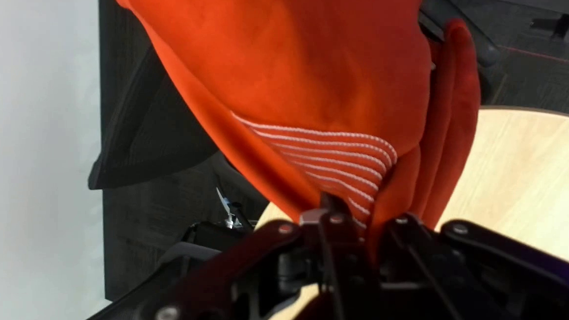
Tell me if the spot at (481,216) is farther away than the jacket seen at (326,75). Reply YES or NO. -> YES
Which is the far one, the spot at (565,65) or the spot at (307,92)? -> That would be the spot at (565,65).
Could you tell me how far apart the jacket seen at (326,75) and the spot at (481,216) really are? -> About 60.4 cm, straight-line.
Roughly how much farther back than the spot at (447,279) is the spot at (498,74)? -> That's about 117.1 cm.
Of the spot at (158,246) and the spot at (126,19), which one is farther from the camera? -> Farther: the spot at (158,246)
